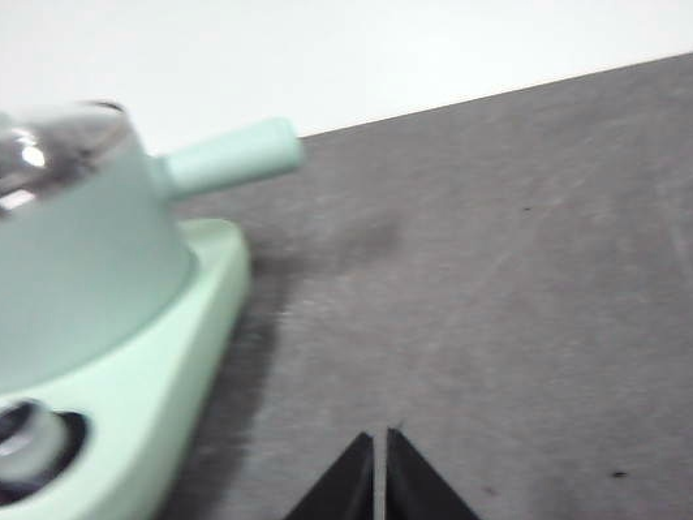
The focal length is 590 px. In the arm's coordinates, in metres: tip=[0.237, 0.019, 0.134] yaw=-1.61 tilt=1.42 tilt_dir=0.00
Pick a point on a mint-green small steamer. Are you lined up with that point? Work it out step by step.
Mint-green small steamer: at (95, 305)
Spot straight below the gripper: below the picture
Error right in the picture ≈ -0.147 m
Error up in the picture ≈ 0.160 m
Picture right, in the arm's axes = (cos(yaw), sin(yaw)) = (cos(-1.61), sin(-1.61)) = (-0.039, -0.999)
Picture up, in the arm's axes = (-sin(yaw), cos(yaw)) = (0.999, -0.039)
Move = error right × picture right + error up × picture up = -0.147 × (-0.039, -0.999) + 0.160 × (0.999, -0.039) = (0.166, 0.141) m
Goal = tip + move = (0.237, 0.019) + (0.166, 0.141) = (0.403, 0.160) m
Distance to move = √(0.166² + 0.141²) = 0.218 m
Lined up (within 0.02 m)? 0.218 ≥ 0.02, so no
